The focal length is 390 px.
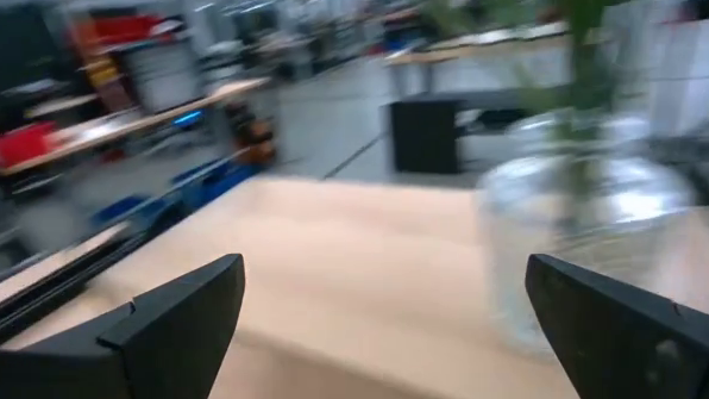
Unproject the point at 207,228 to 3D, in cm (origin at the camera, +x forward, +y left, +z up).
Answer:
(34.3, 13.3, -2.6)

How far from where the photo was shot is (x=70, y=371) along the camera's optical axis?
48 millimetres

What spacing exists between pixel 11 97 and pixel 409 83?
12.022 feet

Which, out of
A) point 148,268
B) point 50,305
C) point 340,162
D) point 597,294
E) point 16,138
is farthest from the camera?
point 340,162

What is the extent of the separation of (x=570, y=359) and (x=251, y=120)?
333.2cm

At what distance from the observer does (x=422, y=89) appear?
8.914 ft

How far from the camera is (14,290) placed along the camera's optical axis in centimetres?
56.4

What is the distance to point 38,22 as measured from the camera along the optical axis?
3.644 metres

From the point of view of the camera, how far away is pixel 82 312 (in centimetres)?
50.3

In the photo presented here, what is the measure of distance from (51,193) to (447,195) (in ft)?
14.177

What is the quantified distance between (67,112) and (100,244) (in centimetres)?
390.7

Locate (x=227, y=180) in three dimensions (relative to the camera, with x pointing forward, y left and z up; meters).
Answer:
(2.811, 0.935, 0.140)

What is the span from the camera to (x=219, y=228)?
0.340 m

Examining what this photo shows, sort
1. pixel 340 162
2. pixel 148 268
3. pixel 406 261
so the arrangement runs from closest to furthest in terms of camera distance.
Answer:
pixel 406 261 → pixel 148 268 → pixel 340 162

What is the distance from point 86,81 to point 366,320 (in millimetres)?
4923

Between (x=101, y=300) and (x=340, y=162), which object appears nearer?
(x=101, y=300)

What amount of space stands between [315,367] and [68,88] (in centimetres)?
484.9

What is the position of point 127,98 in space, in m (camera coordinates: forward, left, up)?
(2.246, 1.350, 0.602)

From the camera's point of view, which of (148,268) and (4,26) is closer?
(148,268)

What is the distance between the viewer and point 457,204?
0.306 m

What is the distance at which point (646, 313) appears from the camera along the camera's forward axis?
0.069 m

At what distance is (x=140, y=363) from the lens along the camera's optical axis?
6.2 cm

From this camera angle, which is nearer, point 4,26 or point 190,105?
point 190,105
